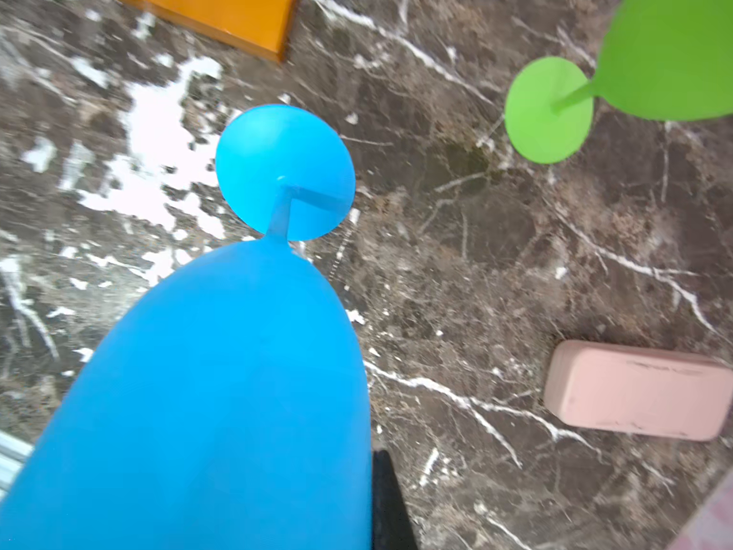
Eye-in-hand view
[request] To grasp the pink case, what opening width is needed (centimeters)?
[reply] about 7.2 cm
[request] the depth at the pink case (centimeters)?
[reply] about 27.7 cm
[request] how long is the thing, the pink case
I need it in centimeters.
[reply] about 16.8 cm
